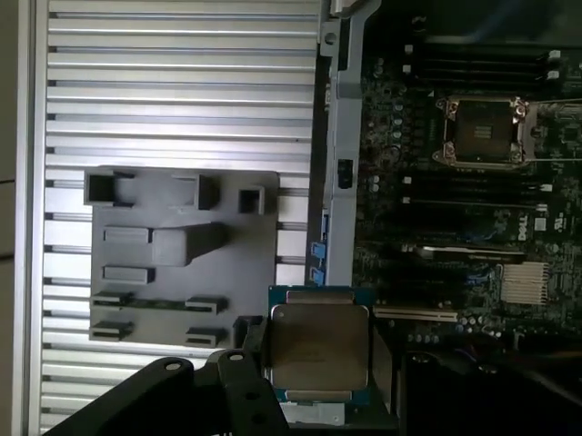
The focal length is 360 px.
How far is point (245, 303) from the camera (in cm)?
41.7
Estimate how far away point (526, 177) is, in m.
0.379
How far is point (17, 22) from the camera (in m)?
0.427
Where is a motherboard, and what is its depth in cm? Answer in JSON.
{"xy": [467, 249], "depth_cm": 31.7}
